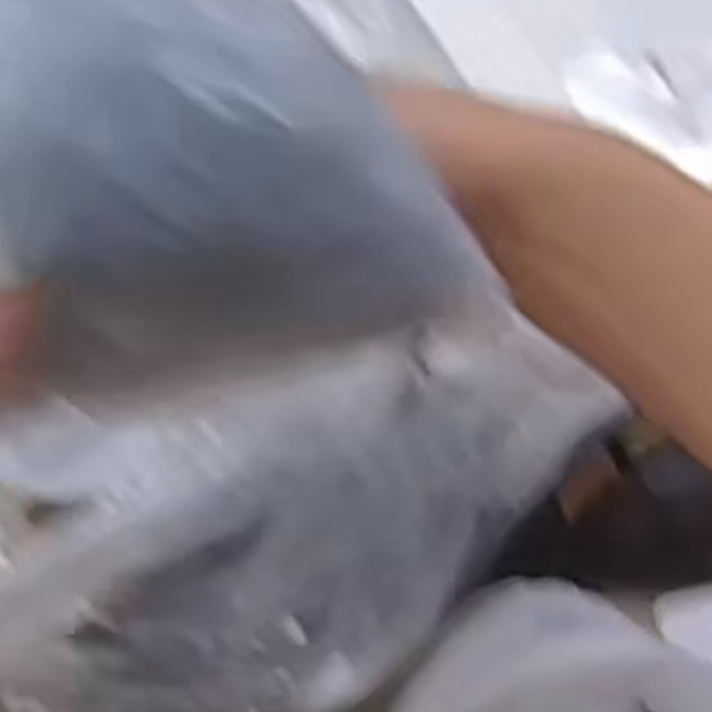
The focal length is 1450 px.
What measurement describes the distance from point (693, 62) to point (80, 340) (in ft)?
1.452

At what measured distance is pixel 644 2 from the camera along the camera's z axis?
2.148ft

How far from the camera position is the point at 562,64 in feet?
2.140

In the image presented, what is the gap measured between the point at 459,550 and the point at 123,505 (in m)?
0.131

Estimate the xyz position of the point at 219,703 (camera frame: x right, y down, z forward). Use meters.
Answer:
(-0.048, 0.122, 0.505)

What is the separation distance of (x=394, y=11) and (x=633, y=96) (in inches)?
8.64

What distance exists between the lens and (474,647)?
20.12 inches

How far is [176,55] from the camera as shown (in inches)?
10.24

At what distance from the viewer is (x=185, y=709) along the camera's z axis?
1.660 ft

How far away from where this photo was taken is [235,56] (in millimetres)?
263

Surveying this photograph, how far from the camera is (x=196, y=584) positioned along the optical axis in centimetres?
51.2

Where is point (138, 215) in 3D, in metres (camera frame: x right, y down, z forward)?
(-0.039, -0.025, 0.257)

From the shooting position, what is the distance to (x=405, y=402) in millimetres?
547

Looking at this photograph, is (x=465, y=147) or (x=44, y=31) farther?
(x=465, y=147)

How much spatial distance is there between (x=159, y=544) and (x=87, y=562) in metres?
0.024

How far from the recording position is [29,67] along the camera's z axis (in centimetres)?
25.8

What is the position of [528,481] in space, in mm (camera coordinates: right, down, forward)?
(63, 46, 544)

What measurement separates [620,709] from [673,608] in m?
0.066

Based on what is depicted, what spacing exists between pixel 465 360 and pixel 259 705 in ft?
0.477
